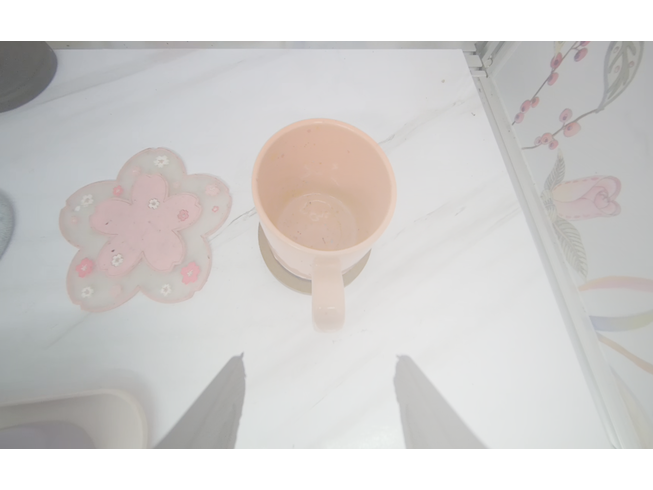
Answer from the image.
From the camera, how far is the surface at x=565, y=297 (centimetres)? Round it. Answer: The camera is 28 cm from the surface at x=565, y=297.
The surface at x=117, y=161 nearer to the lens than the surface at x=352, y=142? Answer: nope
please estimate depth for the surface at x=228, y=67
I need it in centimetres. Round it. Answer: It's 30 cm away.
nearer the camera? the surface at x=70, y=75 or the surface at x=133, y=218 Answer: The surface at x=133, y=218 is the nearer one.
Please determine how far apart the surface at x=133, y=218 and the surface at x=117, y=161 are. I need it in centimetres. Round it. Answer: Roughly 7 cm in a straight line.
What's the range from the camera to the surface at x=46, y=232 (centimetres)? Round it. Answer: The surface at x=46, y=232 sits about 23 cm away.
